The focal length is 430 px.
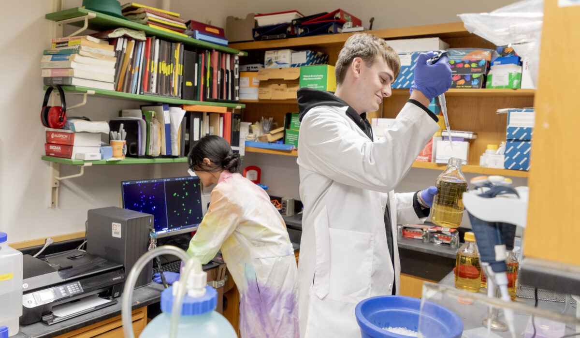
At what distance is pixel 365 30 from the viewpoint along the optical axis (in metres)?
2.99

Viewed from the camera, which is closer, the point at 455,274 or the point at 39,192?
the point at 455,274

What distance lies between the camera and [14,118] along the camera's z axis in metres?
2.32

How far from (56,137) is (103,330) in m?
1.13

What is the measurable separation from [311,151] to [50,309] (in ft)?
3.81

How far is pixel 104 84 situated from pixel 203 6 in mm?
1406

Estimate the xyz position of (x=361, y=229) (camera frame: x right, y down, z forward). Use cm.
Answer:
(24, 21, 146)

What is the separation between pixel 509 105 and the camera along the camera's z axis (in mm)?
2697

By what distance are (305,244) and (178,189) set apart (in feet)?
4.67

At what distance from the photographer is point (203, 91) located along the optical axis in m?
3.01

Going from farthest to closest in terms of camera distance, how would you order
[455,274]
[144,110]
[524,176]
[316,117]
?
[144,110], [524,176], [455,274], [316,117]

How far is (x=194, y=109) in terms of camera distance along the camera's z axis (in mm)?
2893

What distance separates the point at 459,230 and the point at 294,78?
1.55 metres

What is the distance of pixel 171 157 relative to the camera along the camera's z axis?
2.82 m

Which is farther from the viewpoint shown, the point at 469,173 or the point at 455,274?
the point at 469,173

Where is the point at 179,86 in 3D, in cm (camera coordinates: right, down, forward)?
(-73, -55, 286)

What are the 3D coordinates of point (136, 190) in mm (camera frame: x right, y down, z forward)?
(-886, 126, 2477)

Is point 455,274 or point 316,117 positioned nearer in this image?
point 316,117

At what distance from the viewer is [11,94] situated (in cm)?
230

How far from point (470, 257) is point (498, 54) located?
143cm

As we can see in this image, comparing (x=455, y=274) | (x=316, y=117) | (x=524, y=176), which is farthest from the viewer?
(x=524, y=176)

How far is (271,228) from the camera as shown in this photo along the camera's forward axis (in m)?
2.01

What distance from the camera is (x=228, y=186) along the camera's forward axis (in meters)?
2.02
